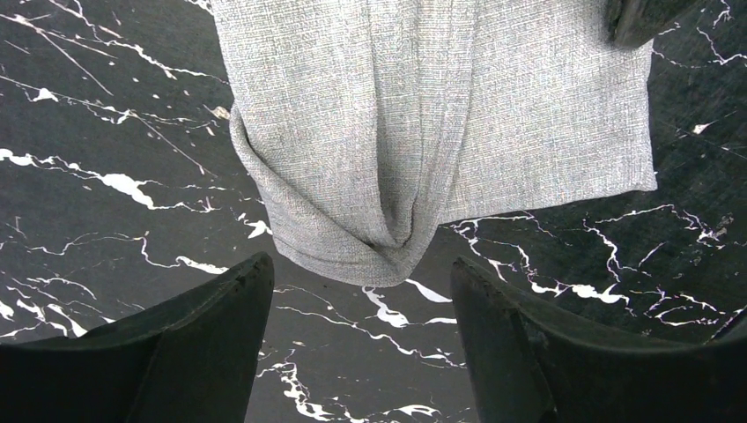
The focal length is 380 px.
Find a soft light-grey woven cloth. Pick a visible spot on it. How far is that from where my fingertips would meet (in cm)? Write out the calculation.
Where the fingertips would meet: pixel (360, 260), depth ≈ 14.9 cm
Soft light-grey woven cloth: pixel (432, 112), depth ≈ 16.5 cm
Forward = object depth − fingertip depth = 16.5 − 14.9 = 1.6 cm
Right of the fingertips ≈ 3.1 cm
Down from the fingertips ≈ -6.2 cm
Distance = √(forward² + right² + down²) = √(1.6² + 3.1² + (-6.2)²) = 7.1 cm
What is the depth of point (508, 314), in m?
0.090
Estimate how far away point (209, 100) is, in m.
0.174
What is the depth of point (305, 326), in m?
0.236
